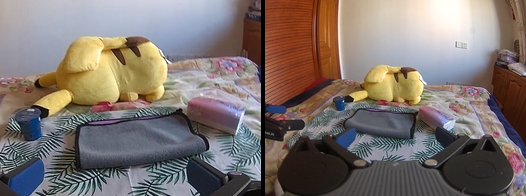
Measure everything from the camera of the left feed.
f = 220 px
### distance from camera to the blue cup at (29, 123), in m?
0.511 metres

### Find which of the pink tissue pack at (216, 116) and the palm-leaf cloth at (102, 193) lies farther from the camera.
the pink tissue pack

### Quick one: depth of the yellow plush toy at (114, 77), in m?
0.732 metres

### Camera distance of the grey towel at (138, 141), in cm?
51.2 centimetres

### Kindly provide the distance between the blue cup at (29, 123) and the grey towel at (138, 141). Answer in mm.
265 millimetres

